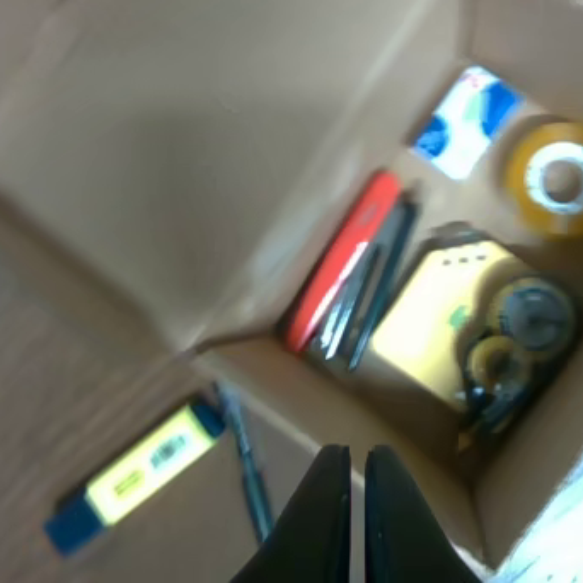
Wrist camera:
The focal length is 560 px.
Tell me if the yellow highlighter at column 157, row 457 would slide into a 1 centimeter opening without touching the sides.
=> No
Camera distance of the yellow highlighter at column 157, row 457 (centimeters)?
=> Approx. 29.7 centimeters
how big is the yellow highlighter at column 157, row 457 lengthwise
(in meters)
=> Approx. 0.117 meters
